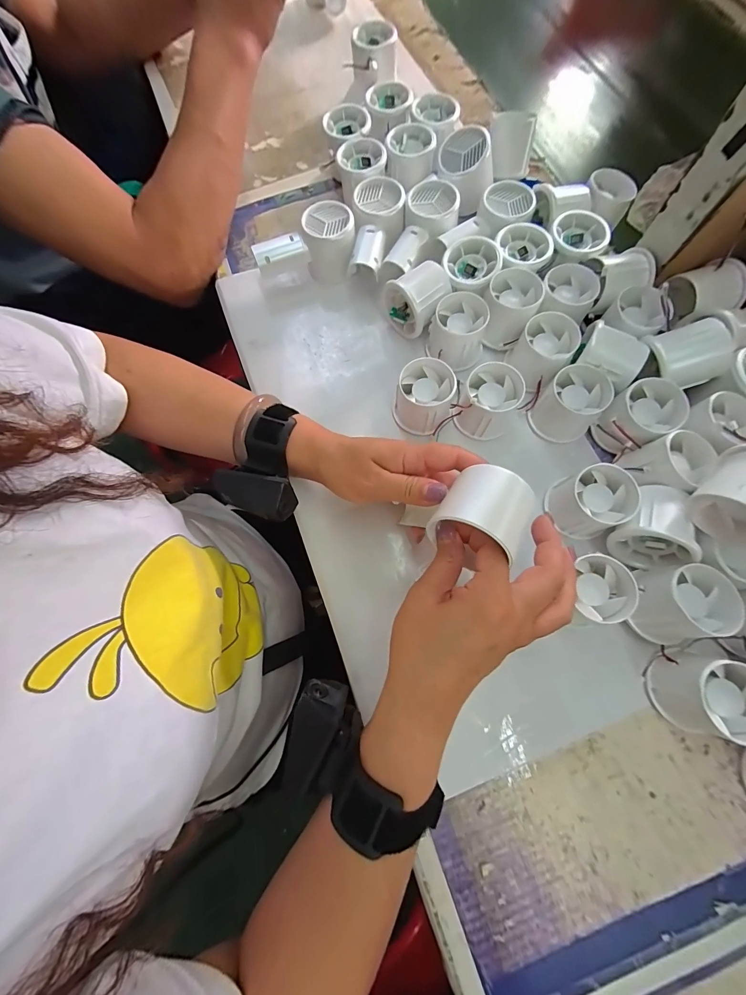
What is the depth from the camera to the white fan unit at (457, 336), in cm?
35.3
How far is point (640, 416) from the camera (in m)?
0.29
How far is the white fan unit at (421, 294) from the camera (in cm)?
36.3
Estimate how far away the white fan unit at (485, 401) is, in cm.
32.9
